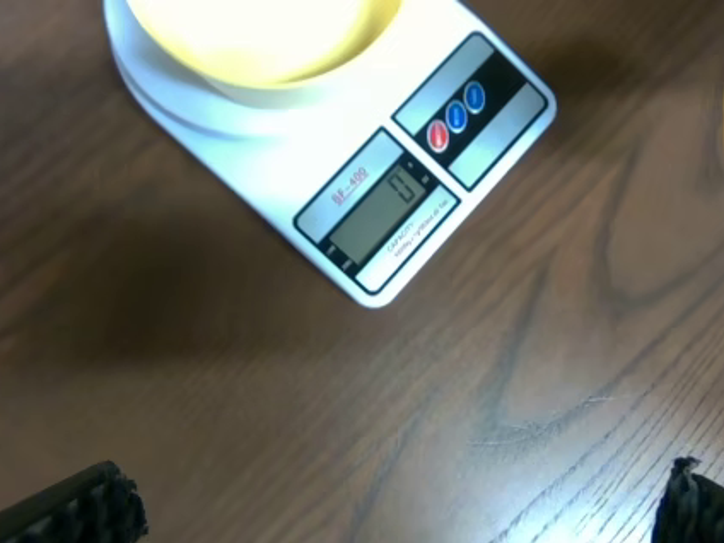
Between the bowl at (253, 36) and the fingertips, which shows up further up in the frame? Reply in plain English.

In the frame, the bowl at (253, 36) appears further up.

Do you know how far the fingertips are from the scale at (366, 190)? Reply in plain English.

Close to 20.3 cm.

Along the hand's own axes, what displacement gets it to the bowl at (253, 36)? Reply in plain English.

Roughly 7.1 cm left, 7.2 cm up and 22.3 cm forward.

